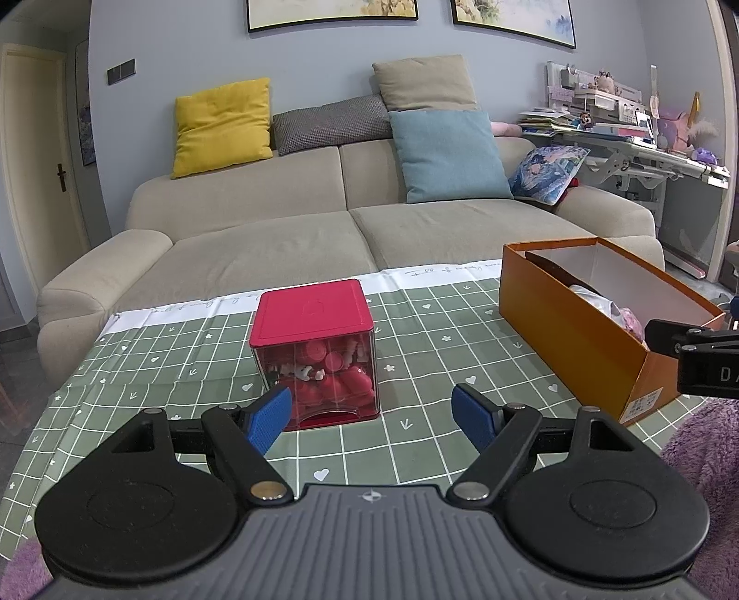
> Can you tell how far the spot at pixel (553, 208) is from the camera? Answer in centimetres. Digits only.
113.7
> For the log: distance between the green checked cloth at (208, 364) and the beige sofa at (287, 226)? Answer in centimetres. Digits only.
68.8
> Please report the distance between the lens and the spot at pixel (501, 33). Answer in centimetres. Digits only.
123.2
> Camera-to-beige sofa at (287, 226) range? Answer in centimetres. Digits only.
105.7
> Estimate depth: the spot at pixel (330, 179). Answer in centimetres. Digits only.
127.5
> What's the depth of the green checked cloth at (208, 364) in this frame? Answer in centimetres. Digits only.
46.1
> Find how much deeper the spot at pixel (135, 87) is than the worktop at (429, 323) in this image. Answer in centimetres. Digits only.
55.3
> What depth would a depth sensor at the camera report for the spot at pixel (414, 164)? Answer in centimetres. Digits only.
119.6
